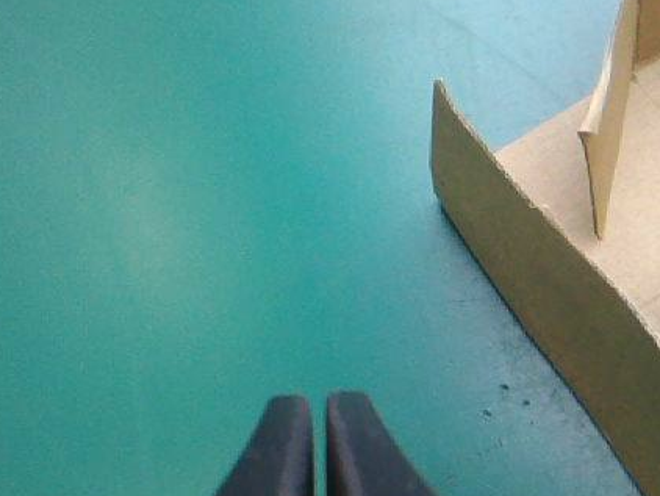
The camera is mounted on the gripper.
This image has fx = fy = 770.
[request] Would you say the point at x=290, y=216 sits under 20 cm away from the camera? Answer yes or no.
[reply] No.
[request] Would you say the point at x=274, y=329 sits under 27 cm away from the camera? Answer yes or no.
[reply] No.
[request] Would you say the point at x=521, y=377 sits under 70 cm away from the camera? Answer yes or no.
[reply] Yes.
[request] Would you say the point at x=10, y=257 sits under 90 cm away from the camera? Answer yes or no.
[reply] Yes.
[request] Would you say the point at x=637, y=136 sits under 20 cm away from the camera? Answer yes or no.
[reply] No.
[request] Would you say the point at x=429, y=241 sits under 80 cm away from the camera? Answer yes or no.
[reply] Yes.
